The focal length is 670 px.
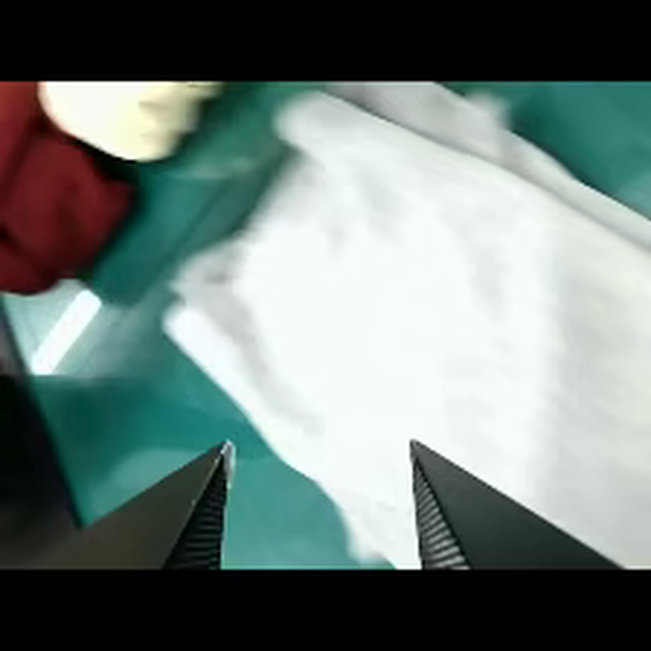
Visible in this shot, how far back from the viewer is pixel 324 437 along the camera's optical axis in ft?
1.056

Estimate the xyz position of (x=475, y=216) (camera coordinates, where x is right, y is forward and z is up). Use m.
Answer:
(0.081, 0.279, 0.061)

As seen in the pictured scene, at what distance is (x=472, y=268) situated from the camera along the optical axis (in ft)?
0.911

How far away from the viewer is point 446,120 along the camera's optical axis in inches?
11.94

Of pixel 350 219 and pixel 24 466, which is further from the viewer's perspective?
pixel 24 466

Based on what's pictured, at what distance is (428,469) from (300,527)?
207 mm

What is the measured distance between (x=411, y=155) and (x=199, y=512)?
8.69 inches

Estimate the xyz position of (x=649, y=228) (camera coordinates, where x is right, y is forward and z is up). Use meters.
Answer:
(0.135, 0.247, 0.049)

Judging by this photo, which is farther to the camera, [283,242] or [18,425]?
[18,425]

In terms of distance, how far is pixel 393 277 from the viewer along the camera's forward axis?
11.90 inches

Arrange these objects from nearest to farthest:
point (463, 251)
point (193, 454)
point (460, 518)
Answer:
point (460, 518), point (463, 251), point (193, 454)

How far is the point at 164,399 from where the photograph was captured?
1.371 feet

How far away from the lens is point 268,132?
0.382 meters

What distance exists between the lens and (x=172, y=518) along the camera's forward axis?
12.5cm

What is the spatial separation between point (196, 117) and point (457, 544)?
0.363 metres

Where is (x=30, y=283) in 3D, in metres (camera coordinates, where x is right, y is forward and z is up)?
(-0.183, 0.485, 0.057)

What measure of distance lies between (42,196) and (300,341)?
23.0 cm

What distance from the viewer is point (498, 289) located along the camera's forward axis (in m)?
0.270

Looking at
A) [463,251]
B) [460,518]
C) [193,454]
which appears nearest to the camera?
[460,518]

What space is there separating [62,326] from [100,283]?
0.178ft

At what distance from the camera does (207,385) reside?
39.4 centimetres

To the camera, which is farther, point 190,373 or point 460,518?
point 190,373

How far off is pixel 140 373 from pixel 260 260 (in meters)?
0.128
